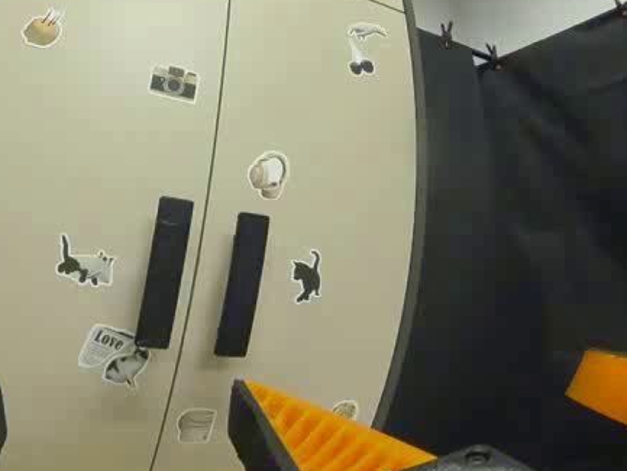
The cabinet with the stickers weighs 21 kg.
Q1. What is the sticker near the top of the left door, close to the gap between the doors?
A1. It is a sticker of a camera.

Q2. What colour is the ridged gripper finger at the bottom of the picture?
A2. The ridged gripper finger is orange.

Q3. distance camera the point at (257, 260)
Give it in cm. Answer in JSON.
A3. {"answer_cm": 40.7}

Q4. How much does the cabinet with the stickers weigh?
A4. 21 kg.

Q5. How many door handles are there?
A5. Two handles.

